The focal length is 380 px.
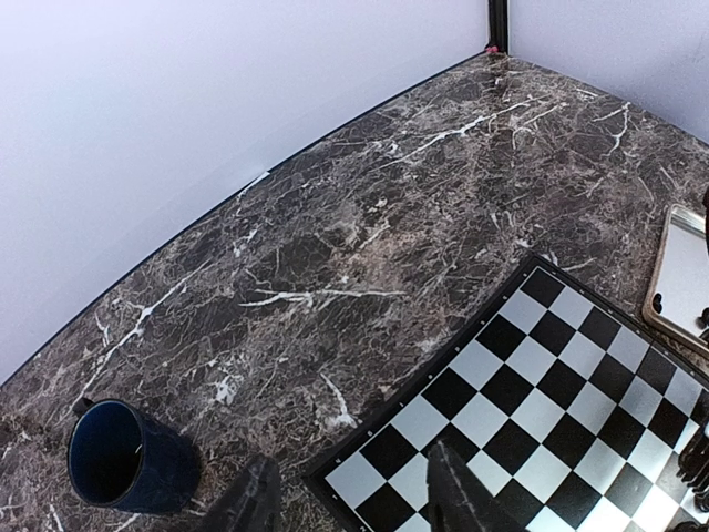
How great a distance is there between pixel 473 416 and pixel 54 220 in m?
0.507

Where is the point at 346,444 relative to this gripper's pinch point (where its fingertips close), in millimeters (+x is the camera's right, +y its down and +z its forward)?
(-2, 79, 172)

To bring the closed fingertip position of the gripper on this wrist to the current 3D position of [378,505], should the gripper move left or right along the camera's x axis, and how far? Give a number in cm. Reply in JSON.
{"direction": "right", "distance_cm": 2.1}

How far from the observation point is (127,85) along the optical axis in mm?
358

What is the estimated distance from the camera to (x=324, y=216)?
44.0cm

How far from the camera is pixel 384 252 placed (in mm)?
388

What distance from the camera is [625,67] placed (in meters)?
0.475

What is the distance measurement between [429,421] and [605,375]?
0.480 feet

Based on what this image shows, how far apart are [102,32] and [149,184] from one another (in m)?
0.206

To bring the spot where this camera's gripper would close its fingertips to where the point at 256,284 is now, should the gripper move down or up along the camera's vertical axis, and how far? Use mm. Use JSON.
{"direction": "up", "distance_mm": 36}

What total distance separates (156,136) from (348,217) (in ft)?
0.862

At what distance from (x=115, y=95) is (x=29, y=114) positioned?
0.108m

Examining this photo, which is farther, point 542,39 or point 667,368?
point 542,39

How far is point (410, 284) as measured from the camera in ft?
1.174

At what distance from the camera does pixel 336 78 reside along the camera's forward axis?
0.524 meters

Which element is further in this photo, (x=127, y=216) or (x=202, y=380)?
(x=127, y=216)

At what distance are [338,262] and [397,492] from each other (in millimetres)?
233

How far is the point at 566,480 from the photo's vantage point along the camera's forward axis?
0.676 feet

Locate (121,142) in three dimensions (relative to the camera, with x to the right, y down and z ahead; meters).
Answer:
(-0.273, -0.152, 0.391)

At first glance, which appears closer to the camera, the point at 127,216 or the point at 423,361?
the point at 423,361

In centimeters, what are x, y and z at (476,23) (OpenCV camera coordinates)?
(26.2, -48.6, 62.1)

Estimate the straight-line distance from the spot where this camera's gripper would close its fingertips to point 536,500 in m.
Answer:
0.201

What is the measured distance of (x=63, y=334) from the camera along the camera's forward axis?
43.0 cm

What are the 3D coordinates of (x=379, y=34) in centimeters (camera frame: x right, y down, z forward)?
(5.4, -36.6, 52.2)

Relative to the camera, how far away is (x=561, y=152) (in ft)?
1.379

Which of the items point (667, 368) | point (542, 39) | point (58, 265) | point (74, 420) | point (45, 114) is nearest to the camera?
point (667, 368)

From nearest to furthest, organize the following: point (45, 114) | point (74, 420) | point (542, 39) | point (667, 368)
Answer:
point (667, 368), point (45, 114), point (74, 420), point (542, 39)
